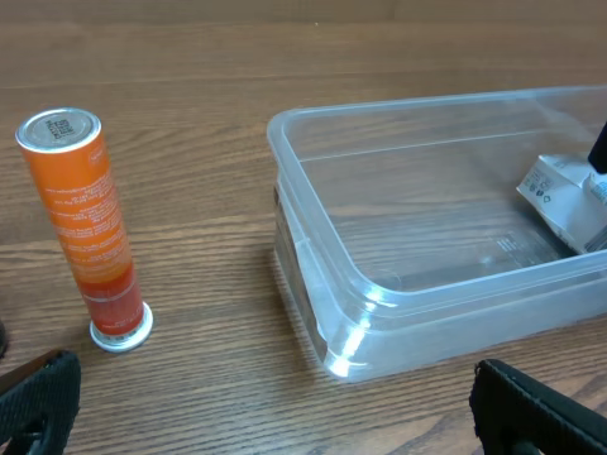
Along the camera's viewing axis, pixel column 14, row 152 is 318 mm out.
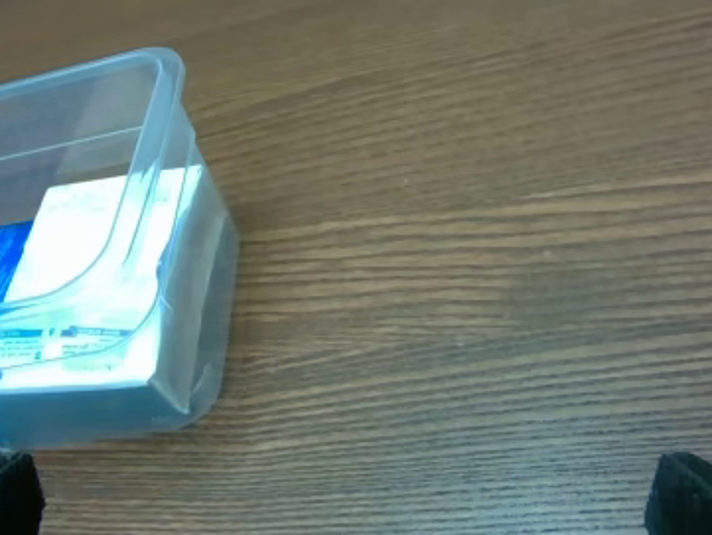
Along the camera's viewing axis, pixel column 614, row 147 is 299 mm out.
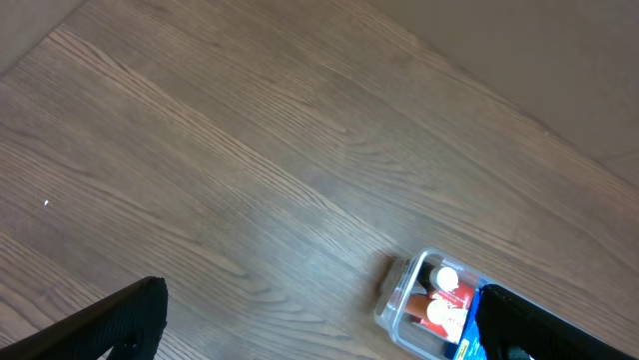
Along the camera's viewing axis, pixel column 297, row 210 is 511 mm out.
